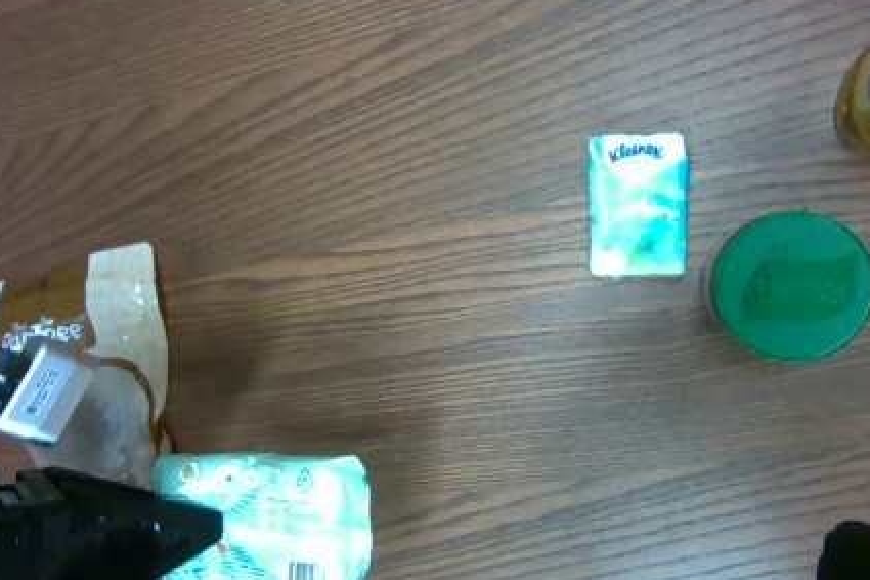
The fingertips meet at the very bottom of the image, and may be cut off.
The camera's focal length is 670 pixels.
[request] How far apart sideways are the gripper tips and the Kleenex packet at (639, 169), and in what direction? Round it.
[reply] It's 7 cm right.
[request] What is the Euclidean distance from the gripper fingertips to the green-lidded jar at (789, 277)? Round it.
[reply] The gap is 23 cm.
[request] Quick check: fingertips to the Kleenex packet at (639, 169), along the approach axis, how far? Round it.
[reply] I'd say 28 cm.
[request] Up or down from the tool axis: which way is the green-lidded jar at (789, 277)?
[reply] It's down in the gripper's frame.
